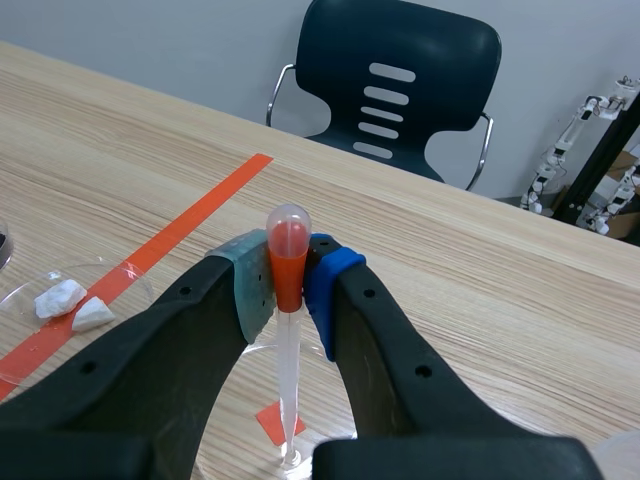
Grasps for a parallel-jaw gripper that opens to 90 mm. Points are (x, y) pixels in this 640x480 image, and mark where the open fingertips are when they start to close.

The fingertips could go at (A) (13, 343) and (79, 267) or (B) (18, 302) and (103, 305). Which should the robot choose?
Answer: A

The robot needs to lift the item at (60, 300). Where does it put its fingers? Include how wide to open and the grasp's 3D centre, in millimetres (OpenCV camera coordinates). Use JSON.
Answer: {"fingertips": [[27, 338], [91, 276]], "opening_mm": 51, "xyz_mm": [-161, 41, 237]}

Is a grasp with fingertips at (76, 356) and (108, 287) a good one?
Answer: Yes

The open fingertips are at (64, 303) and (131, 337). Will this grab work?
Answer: No

